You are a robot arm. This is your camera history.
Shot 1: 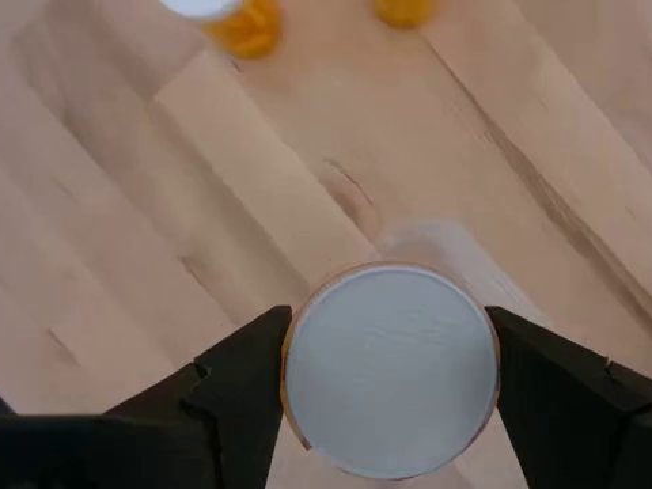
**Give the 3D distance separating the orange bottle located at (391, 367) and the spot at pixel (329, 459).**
Approx. 2.3 centimeters

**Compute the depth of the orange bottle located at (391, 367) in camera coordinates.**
Approx. 9.1 centimeters

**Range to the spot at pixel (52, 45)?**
Approx. 25.4 centimeters

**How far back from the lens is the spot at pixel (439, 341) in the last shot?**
Approx. 9.0 centimeters

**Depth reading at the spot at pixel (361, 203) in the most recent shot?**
Approx. 24.0 centimeters

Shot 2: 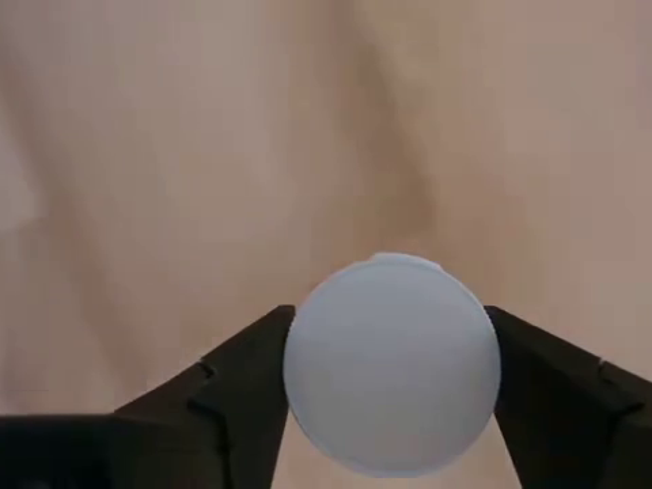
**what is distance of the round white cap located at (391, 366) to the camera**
Approx. 8.9 centimeters

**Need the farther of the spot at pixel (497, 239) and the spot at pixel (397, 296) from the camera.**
The spot at pixel (497, 239)

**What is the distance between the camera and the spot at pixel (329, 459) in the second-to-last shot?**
Approx. 9.0 centimeters

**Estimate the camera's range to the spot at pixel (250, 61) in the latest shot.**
Approx. 17.0 centimeters

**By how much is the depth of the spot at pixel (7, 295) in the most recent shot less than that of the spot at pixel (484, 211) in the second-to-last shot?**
5.7 centimeters

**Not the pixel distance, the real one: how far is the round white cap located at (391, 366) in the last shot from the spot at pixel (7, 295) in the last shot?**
Approx. 16.2 centimeters

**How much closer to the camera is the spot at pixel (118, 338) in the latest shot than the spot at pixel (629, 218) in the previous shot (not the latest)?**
5.0 centimeters

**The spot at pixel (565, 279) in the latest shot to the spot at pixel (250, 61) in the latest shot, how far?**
Approx. 14.8 centimeters

